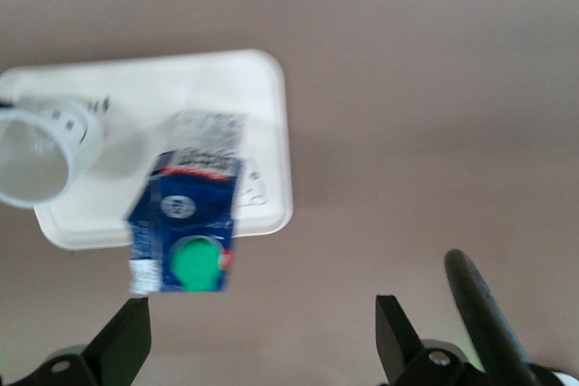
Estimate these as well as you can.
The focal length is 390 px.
In the left-right direction, how far is the cup seen at column 29, row 153 from the fingers? Tell me briefly.
For the cup seen at column 29, row 153: 272mm left.
Need depth of the cup seen at column 29, row 153 from the camera. Tell me briefly.
Depth: 419mm.
Is moving up or moving down in the wrist cam view what aims the gripper at the cup seen at column 29, row 153? Answer in a sentence.
I'd say up.
